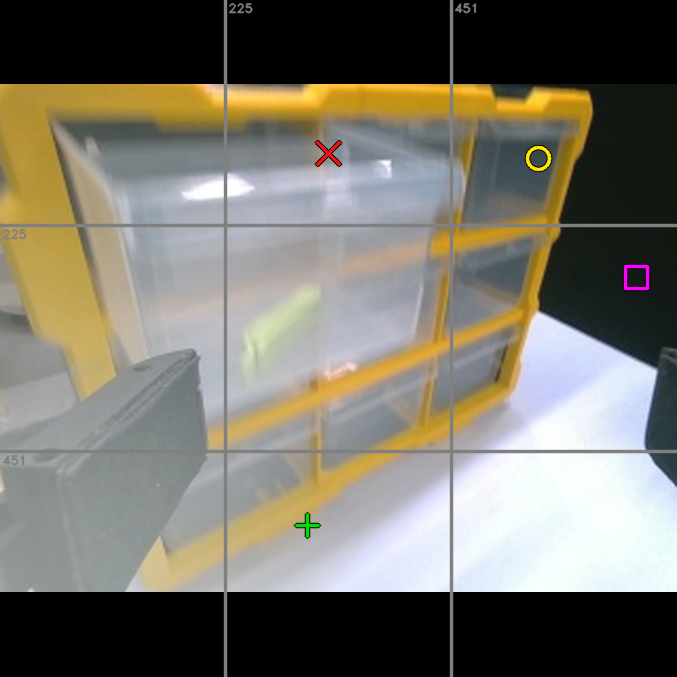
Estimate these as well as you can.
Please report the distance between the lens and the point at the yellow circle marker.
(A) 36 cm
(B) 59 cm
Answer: A
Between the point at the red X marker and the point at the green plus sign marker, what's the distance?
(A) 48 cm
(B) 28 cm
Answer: B
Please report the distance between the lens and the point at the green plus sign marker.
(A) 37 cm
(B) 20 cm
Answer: A
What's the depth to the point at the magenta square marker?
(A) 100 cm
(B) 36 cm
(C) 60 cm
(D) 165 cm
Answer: A
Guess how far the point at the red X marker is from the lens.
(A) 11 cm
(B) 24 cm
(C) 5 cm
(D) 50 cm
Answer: B
